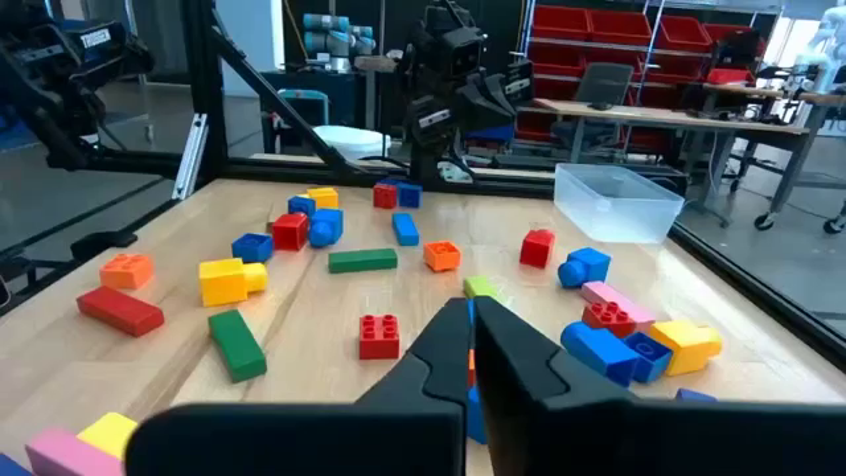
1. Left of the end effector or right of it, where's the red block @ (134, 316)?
left
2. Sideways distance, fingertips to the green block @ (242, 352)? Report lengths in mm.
left: 145 mm
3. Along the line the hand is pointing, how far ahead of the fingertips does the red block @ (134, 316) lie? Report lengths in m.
about 0.203 m
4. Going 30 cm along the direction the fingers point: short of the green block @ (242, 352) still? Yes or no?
no
